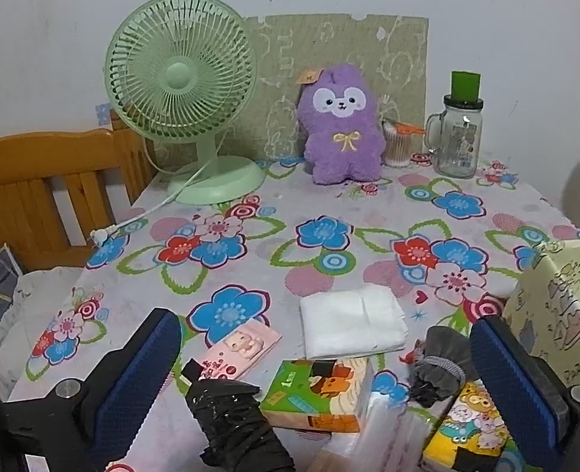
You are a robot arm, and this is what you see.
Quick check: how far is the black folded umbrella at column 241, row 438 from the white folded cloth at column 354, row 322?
14.2 cm.
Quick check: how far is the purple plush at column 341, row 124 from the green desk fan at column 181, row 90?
26.5 cm.
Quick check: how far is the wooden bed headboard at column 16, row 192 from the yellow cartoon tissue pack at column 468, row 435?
97.4 cm.
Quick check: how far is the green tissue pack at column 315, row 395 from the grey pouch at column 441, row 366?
9.3 cm.
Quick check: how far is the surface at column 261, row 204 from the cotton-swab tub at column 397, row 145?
27.2 cm.
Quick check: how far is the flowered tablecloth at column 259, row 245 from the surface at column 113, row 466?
31.2 cm.
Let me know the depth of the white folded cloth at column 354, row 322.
30.9 cm.
